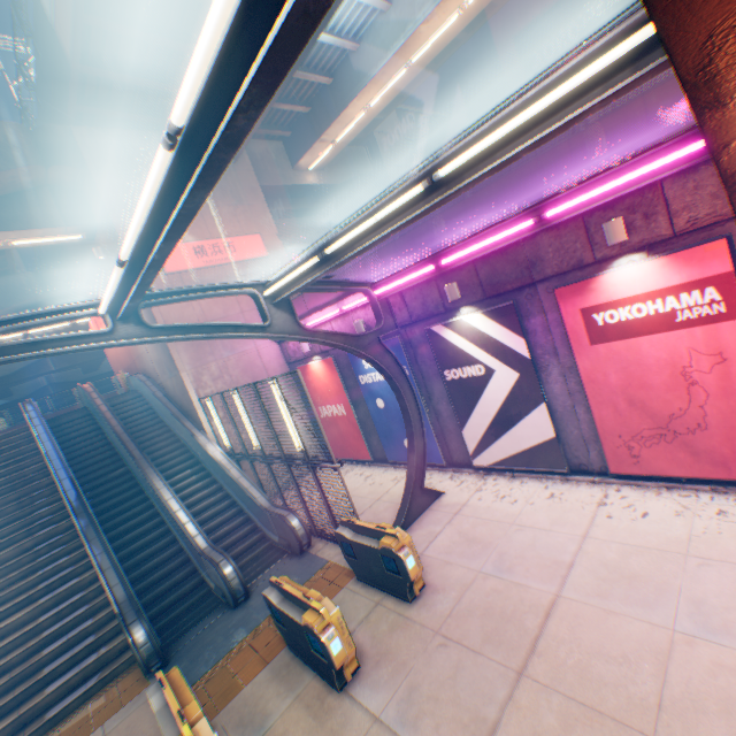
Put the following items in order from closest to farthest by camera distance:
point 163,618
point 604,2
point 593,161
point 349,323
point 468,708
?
point 468,708
point 593,161
point 163,618
point 349,323
point 604,2

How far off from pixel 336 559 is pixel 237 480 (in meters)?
4.41

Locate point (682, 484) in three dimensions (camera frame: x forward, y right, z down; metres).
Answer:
(7.30, 6.24, 2.32)

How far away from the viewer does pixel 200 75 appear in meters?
2.03

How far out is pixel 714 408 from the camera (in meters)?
6.55

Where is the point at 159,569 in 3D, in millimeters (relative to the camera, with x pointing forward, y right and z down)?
(10328, -5858, 5664)

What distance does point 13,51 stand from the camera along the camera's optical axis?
19.5 metres

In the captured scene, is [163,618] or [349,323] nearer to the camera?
[163,618]

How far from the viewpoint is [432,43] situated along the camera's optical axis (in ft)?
43.8

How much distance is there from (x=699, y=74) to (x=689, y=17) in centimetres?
55

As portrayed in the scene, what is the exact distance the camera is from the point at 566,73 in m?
3.31

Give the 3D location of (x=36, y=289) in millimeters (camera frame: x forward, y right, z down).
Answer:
(22359, -20158, -4786)

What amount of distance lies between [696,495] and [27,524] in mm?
16872

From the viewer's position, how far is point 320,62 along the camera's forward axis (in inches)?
571

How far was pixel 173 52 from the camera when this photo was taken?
11766 mm

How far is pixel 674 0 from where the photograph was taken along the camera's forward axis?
159 centimetres

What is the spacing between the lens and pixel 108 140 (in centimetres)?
1319

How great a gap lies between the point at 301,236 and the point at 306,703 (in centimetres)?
2071

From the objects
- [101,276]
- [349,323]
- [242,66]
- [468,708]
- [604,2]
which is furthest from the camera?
[604,2]

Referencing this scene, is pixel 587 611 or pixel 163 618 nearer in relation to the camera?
pixel 587 611

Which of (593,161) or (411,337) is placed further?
(411,337)

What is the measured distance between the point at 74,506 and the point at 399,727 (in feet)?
34.3

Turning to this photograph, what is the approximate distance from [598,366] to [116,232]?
1553 cm
